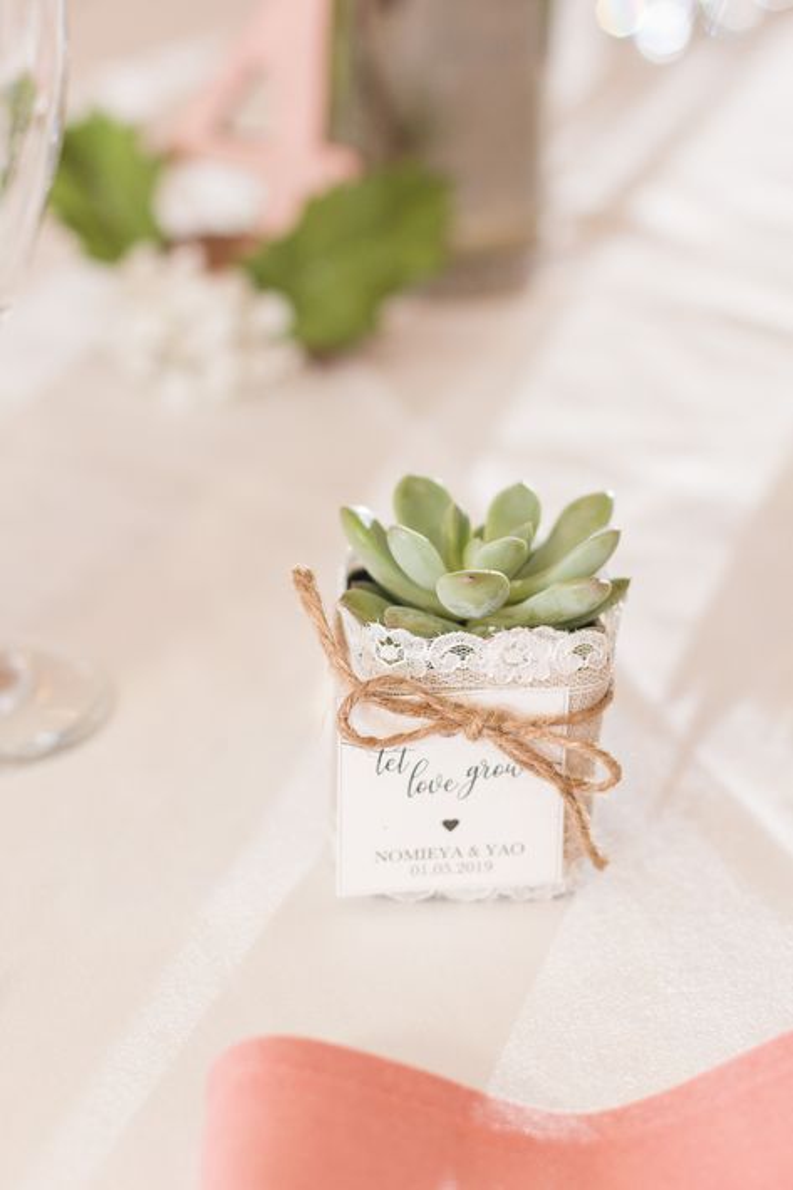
Tell me the distance from the camera to the potted succulent. Round it.
~47 centimetres
Between the twine bow at (466, 721) and the succulent plant at (482, 563), what's the distance? Round it.
~3 centimetres
What distance is pixel (129, 835) from the camera at? Round it.
~53 centimetres
Depth to the paper tag at (446, 810), please. Round it.
~48 centimetres
Say how far the lace trim at (483, 656) is from pixel (129, 835). Round it.
~10 centimetres
Q: distance between the potted succulent at (471, 694) and pixel (138, 691)? Round it.
~13 centimetres
